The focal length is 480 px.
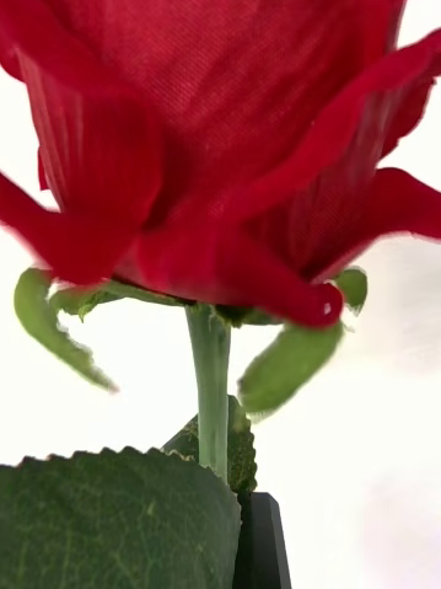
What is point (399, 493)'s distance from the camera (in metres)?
0.186

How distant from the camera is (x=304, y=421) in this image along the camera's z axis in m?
0.189

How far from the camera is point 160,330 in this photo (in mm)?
193

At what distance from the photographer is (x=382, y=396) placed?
0.186m

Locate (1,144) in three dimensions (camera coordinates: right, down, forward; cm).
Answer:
(-9.1, -6.2, 19.6)

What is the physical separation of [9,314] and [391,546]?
0.175 m

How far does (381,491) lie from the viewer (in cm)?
18.7

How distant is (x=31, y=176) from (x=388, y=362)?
0.161 metres

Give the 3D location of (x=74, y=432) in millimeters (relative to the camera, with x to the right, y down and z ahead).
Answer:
(-59, 55, 197)

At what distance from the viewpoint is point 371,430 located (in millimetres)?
187

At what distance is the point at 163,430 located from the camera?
0.633 feet

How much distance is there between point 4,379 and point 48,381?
0.062 ft

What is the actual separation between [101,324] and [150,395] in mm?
34

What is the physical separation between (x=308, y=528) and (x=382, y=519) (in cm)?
2.8

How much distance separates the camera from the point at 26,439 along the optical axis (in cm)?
19.9

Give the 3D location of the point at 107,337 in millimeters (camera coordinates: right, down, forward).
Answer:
(-45, 17, 195)

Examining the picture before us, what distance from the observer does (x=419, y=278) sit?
183mm
